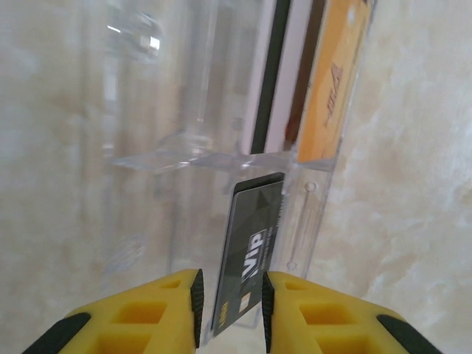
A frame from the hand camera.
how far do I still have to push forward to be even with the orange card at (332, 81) 8.8 centimetres
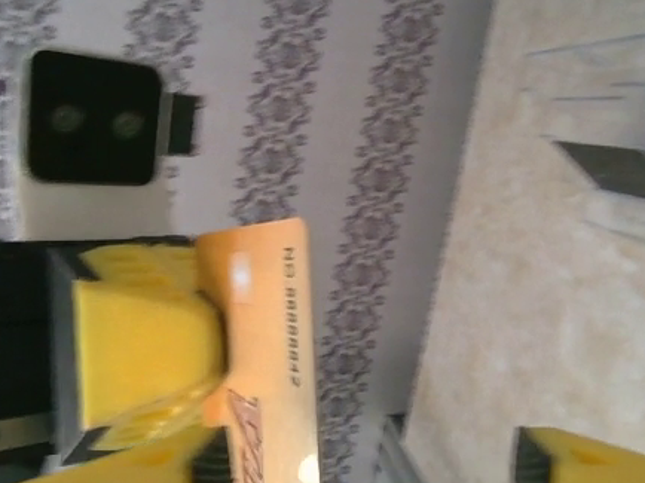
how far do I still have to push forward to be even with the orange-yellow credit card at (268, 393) 2.2 centimetres
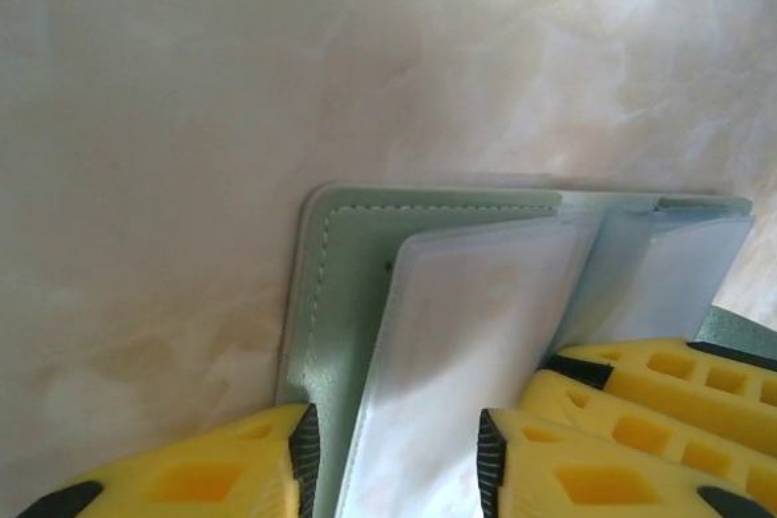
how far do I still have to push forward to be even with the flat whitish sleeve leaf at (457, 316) 1.4 centimetres
